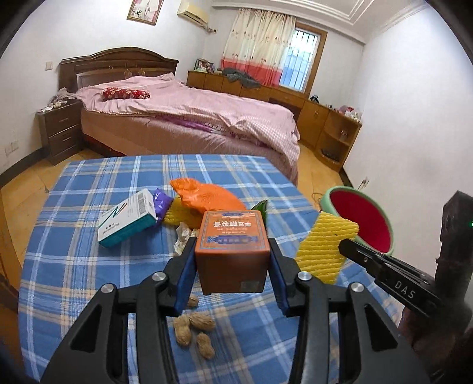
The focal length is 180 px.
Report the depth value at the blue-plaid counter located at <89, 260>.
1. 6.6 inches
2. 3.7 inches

1.

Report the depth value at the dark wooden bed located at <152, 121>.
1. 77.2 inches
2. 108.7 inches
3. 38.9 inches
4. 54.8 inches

3.

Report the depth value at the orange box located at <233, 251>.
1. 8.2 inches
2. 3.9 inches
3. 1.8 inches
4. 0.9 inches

2.

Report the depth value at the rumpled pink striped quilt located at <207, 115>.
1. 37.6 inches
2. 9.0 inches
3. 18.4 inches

1.

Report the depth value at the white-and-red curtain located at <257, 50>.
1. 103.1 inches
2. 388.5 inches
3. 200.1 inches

1.

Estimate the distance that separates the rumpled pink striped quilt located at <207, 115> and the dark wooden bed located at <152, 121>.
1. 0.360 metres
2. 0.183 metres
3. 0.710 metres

1.

